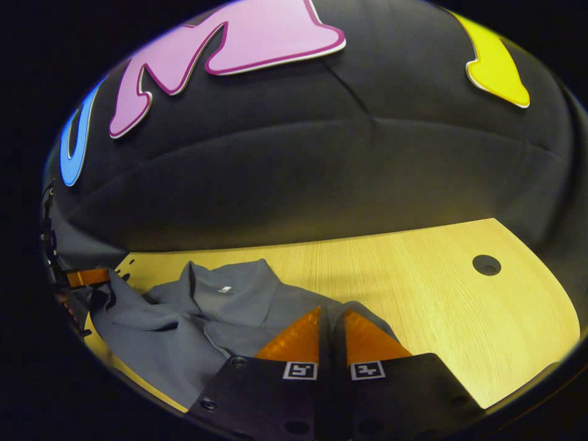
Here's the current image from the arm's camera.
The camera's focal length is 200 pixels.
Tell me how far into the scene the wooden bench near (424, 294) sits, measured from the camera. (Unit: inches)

I'd say 7.5 in.

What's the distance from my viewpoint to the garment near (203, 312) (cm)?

I'd estimate 24.8 cm.

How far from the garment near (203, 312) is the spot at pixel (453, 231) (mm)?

Looks like 458 mm.

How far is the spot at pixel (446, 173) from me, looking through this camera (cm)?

Close to 21.4 cm.

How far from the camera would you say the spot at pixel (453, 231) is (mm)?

275 mm.

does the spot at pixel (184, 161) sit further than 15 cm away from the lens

Yes

